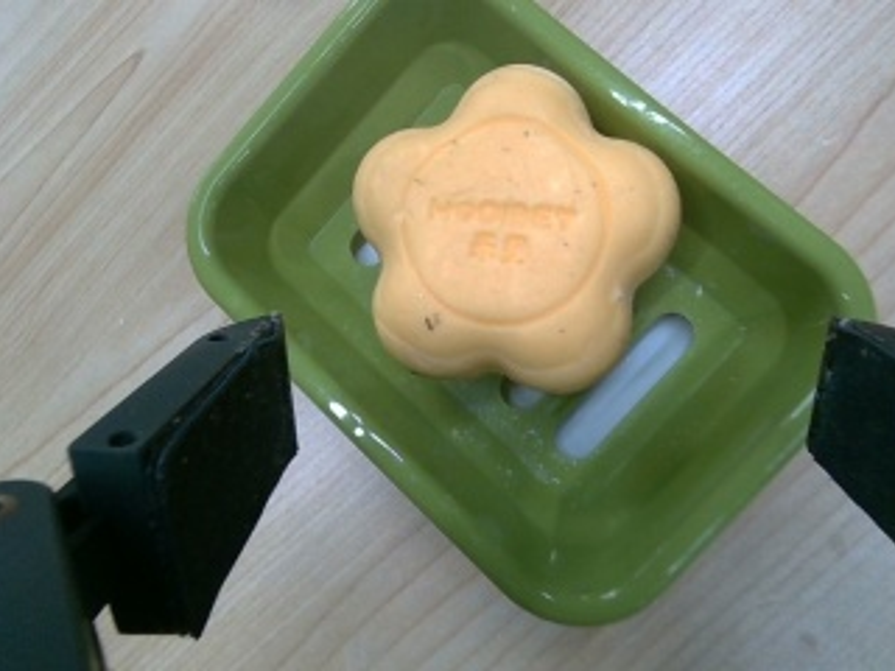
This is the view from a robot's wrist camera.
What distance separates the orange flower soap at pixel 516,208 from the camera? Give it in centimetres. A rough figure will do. roughly 11 cm
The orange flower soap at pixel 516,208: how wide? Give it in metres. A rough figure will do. roughly 0.06 m
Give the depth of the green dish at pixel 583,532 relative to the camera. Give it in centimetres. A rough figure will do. roughly 13 cm
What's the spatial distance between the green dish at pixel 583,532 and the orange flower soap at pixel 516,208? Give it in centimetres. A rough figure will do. roughly 7 cm
